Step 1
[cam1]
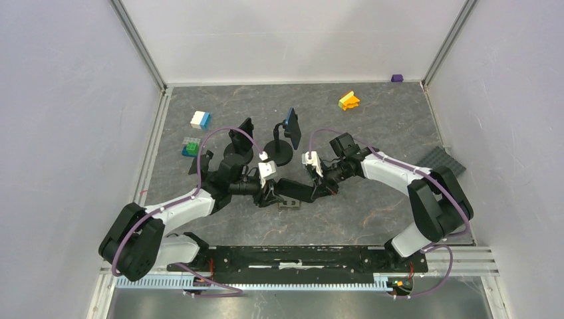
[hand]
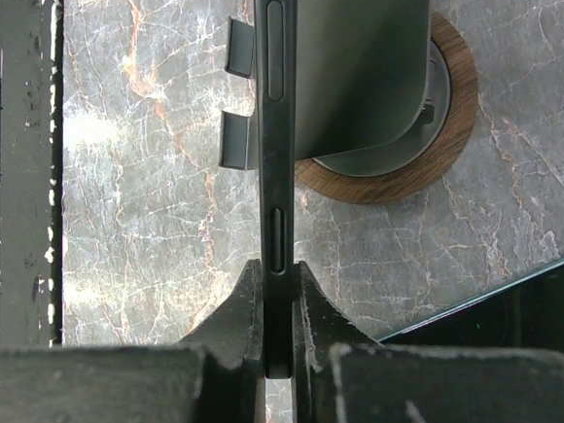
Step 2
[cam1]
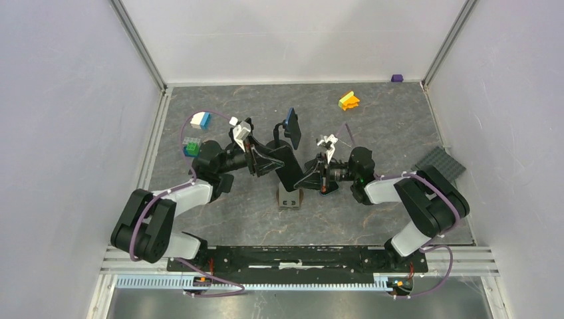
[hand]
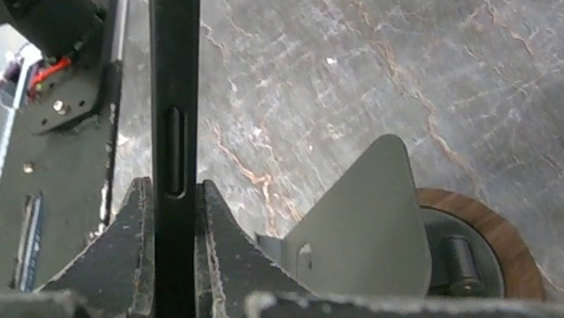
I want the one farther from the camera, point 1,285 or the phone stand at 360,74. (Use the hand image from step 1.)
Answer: point 1,285
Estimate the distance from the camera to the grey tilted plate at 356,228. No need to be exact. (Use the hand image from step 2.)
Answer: 221mm
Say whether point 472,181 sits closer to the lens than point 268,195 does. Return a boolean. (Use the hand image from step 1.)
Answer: false
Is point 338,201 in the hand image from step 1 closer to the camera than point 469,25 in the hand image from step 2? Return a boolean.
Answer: true
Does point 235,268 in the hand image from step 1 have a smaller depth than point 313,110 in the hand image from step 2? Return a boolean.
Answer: true
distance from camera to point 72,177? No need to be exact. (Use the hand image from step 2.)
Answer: 396mm
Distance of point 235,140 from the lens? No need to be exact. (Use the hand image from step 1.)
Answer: 191mm
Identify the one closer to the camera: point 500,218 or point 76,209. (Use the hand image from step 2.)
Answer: point 500,218
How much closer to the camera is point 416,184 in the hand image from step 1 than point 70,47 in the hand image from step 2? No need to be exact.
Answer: 273mm
